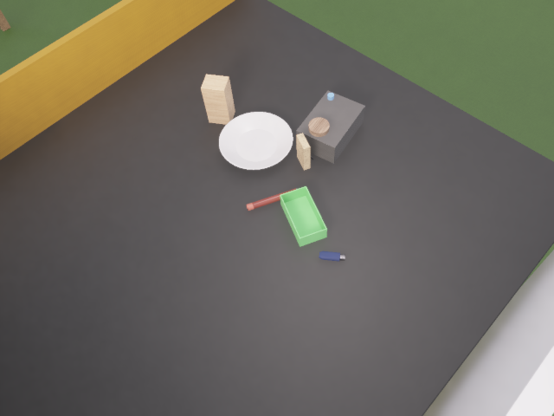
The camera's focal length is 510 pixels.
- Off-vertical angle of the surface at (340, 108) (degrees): 90 degrees
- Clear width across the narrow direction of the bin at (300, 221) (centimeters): 5.3 cm
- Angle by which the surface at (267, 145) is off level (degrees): 0 degrees
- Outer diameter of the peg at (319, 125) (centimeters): 4.4 cm
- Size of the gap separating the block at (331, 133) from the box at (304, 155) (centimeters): 1.2 cm
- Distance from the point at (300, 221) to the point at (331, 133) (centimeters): 20.2 cm
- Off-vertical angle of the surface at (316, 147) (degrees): 0 degrees
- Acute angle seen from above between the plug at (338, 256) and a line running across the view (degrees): 8 degrees
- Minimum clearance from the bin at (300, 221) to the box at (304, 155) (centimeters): 6.3 cm
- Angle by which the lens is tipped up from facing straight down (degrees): 32 degrees
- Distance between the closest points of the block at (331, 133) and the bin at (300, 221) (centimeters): 9.9 cm
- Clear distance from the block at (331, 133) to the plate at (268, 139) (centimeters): 0.8 cm
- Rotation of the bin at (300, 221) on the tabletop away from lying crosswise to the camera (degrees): 70 degrees
